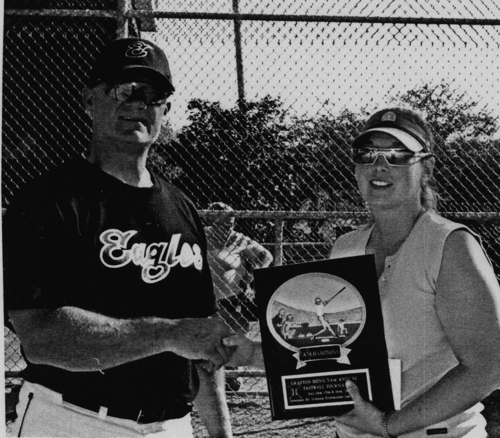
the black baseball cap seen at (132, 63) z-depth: 1.90 m
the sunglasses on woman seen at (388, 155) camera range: 1.72 m
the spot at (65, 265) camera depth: 1.72 m
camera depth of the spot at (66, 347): 1.68 m
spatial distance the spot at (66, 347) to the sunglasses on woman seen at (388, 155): 0.77 m
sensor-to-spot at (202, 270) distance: 1.93 m
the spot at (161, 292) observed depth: 1.83 m
